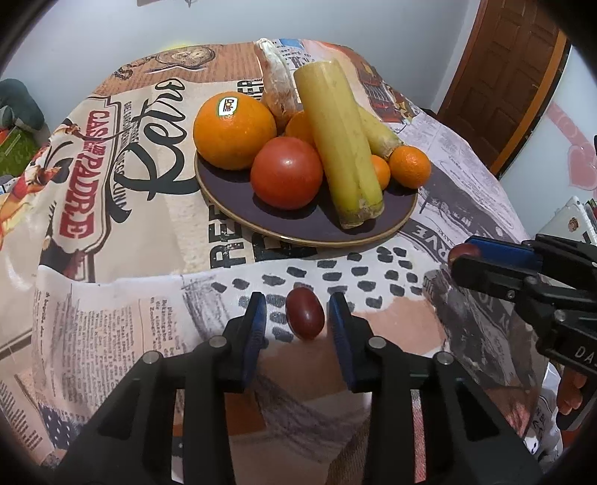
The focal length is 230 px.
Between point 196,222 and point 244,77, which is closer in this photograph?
point 196,222

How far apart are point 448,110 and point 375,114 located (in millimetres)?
2015

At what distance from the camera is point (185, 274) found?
0.427 ft

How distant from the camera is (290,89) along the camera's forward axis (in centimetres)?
14.9

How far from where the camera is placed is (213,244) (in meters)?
0.144

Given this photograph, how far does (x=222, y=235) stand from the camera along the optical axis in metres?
0.148

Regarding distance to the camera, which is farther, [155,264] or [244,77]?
[244,77]

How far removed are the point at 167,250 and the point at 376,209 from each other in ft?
0.452

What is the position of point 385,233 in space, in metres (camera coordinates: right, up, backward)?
(0.057, 0.005, -0.144)

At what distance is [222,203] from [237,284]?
0.051 m

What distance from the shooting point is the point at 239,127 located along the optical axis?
0.138m

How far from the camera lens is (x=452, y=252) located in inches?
4.29

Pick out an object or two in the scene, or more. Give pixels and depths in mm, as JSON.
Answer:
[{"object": "printed tablecloth", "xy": [131, 299], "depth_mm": 114}, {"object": "dark plate", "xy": [299, 239], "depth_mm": 131}]

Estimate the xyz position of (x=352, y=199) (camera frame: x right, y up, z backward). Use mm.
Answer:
(32, 24, -132)

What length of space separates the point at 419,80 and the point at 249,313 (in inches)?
84.78

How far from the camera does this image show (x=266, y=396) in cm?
9.3

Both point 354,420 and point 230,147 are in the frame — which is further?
point 230,147

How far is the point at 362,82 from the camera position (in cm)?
33.2
